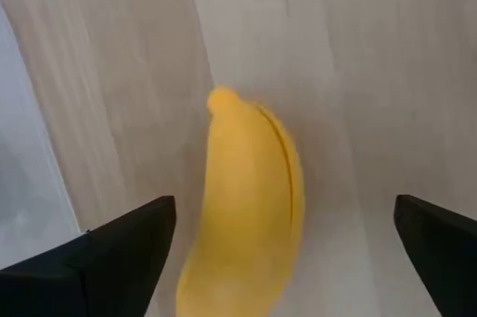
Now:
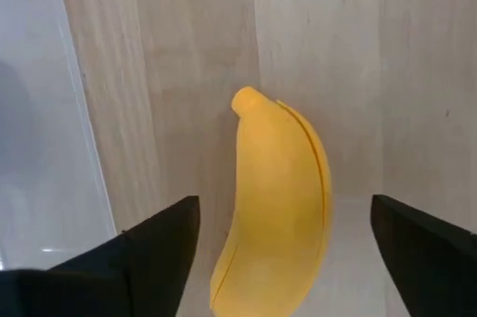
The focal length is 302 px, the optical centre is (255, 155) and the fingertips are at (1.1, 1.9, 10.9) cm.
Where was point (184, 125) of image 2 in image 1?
[149, 159]
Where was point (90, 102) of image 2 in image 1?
[56, 145]
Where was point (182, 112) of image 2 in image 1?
[146, 146]
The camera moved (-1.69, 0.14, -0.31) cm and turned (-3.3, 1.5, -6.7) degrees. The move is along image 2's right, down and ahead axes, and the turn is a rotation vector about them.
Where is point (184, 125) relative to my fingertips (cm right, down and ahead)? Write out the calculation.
In image 1: (149, 159)
Lens distortion: small
Corrected for the turn = (149, 159) rotated by (3.3, -1.5, 6.7) degrees = (141, 129)
Shift in x = 141 - 184 = -43 px
Pixels from centre = 141 - 255 = -114 px
Depth = (focal length · move right - pixels from centre · move ahead) / shift = (302 · (-1.69) - (-114) · (-0.31)) / (-43) = (-510.38 - 35.34) / (-43) = -545.72 / (-43) = 12.7 cm
Right of the camera = (x - centre x) · depth / focal length = (184 - 255) · 12.7 / 302 = -3.0 cm
Down from the camera = (y - centre y) · depth / focal length = (125 - 155) · 12.7 / 302 = -1.3 cm
Offset = (right, down, depth) - fingertips = (-3.0, -1.3, 12.7) - (1.1, 1.9, 10.9) = (-4.1, -3.2, 1.8) cm
Between the fingers? no
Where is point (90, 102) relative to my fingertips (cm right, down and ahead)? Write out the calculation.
In image 1: (56, 145)
Lens distortion: small
Corrected for the turn = (56, 145) rotated by (3.3, -1.5, 6.7) degrees = (47, 103)
Shift in x = 47 - 90 = -43 px
Pixels from centre = 47 - 255 = -208 px
Depth = (focal length · move right - pixels from centre · move ahead) / shift = (302 · (-1.69) - (-208) · (-0.31)) / (-43) = (-510.38 - 64.48) / (-43) = -574.86 / (-43) = 13.4 cm
Right of the camera = (x - centre x) · depth / focal length = (90 - 255) · 13.4 / 302 = -7.3 cm
Down from the camera = (y - centre y) · depth / focal length = (102 - 155) · 13.4 / 302 = -2.4 cm
Offset = (right, down, depth) - fingertips = (-7.3, -2.4, 13.4) - (1.1, 1.9, 10.9) = (-8.4, -4.3, 2.5) cm
Between the fingers? no
